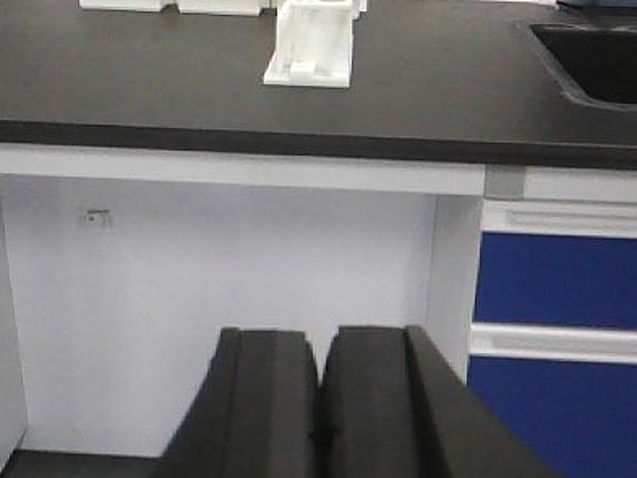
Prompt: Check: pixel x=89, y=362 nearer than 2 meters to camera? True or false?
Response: true

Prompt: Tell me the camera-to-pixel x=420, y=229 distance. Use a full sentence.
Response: In this image, the depth of pixel x=420, y=229 is roughly 1.20 meters.

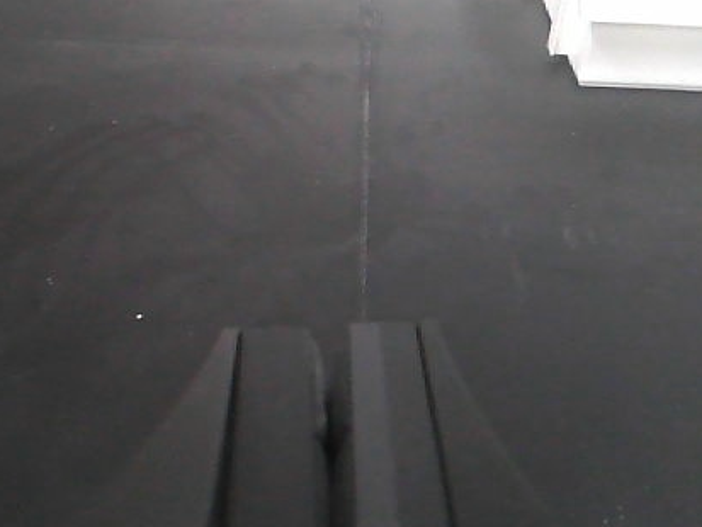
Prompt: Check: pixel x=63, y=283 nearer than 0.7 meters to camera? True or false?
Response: true

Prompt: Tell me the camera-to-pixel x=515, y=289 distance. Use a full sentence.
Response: In this image, the depth of pixel x=515, y=289 is roughly 0.38 meters.

